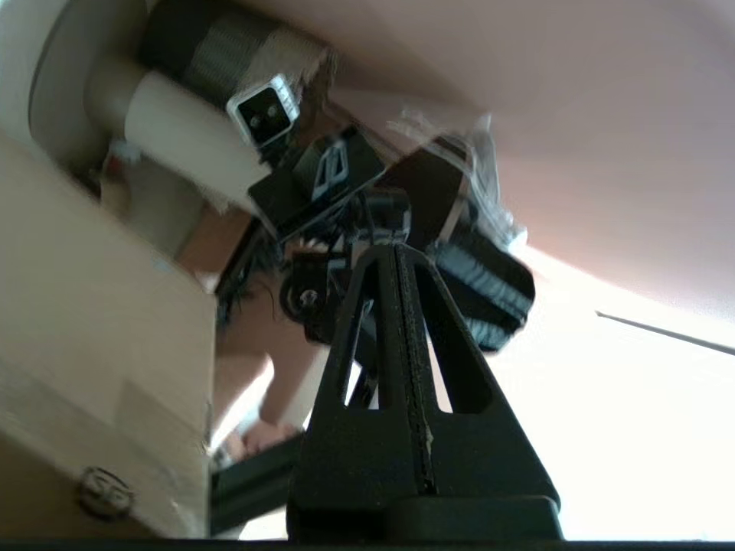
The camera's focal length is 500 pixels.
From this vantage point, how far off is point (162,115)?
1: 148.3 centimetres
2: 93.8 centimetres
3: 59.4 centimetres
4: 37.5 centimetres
2: 93.8 centimetres
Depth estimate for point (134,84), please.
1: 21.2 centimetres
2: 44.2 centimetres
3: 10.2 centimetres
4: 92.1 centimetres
4: 92.1 centimetres
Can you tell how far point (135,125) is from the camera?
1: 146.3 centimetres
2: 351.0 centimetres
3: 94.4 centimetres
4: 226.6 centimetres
3: 94.4 centimetres
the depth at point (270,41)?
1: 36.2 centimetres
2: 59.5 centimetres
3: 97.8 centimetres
3: 97.8 centimetres
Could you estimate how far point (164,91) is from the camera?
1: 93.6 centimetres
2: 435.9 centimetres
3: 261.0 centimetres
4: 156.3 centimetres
1: 93.6 centimetres
